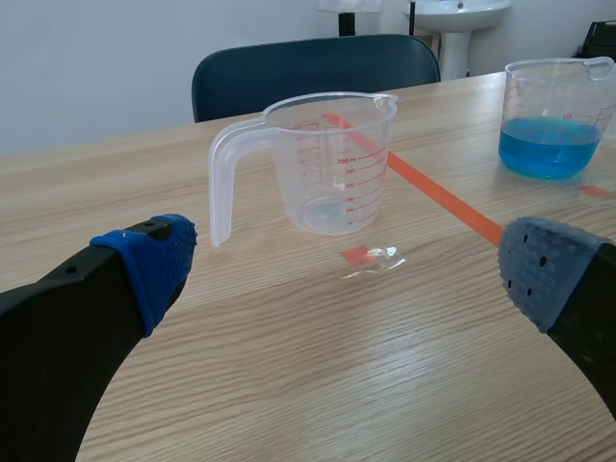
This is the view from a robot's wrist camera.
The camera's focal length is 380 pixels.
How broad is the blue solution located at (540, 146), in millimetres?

The blue solution located at (540, 146): about 53 millimetres.

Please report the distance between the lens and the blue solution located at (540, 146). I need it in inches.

It's roughly 12.6 inches from the lens.

